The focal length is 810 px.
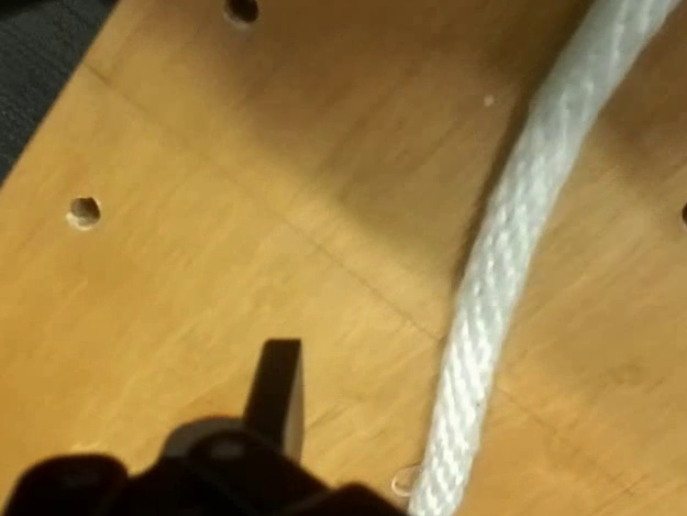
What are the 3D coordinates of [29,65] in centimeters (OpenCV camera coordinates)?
(-39.8, -24.4, 104.8)

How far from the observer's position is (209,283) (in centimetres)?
25.4

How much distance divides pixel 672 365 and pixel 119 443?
0.192m

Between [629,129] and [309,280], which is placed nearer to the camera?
[629,129]

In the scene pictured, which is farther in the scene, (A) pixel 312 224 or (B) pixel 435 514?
(B) pixel 435 514

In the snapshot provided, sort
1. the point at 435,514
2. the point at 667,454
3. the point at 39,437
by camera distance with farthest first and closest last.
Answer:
the point at 39,437, the point at 435,514, the point at 667,454

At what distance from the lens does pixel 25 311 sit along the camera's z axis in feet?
0.893

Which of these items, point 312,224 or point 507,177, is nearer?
point 507,177

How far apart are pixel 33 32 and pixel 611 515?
96.1 cm

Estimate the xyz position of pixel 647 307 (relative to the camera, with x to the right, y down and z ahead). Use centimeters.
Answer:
(8.9, 1.4, 23.2)

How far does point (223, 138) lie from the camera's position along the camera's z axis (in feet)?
0.755

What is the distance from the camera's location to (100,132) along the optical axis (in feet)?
0.774

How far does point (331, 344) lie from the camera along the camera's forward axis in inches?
10.15

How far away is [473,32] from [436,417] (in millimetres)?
121

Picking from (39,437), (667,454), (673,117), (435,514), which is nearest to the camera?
(673,117)

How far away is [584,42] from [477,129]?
35 millimetres

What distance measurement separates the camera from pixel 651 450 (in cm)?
25.5

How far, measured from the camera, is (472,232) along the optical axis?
0.230 m

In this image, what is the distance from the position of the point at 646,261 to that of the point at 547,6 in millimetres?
77

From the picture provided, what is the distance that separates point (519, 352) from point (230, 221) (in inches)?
3.82

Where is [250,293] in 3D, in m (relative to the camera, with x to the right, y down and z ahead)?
(-0.029, 0.011, 0.253)

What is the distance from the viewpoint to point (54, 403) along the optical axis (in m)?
0.290

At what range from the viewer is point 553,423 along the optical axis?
0.257m
